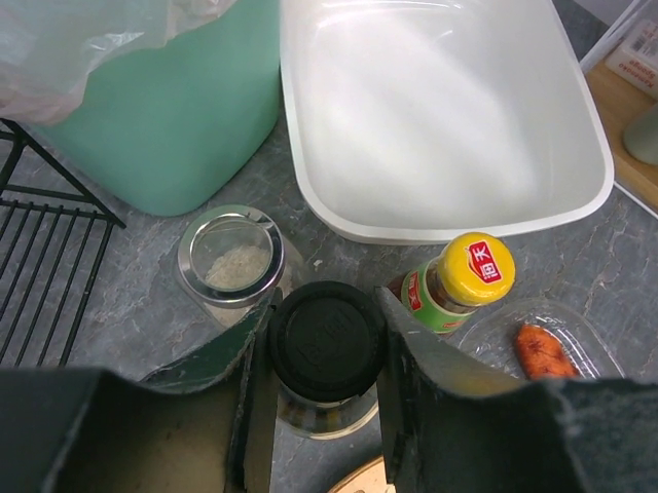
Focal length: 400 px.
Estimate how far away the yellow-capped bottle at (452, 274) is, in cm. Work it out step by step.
Real size ~ 3.0 cm
Endpoints: (439, 255), (476, 309)
Size in pixels = sqrt((476 - 439)**2 + (309 - 255)**2) = 65 px
Depth = focal length * real size / size in pixels = 400 * 3.0 / 65 = 18.5 cm
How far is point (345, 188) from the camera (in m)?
0.40
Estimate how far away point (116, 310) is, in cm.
34.1
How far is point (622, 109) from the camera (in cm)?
45.3
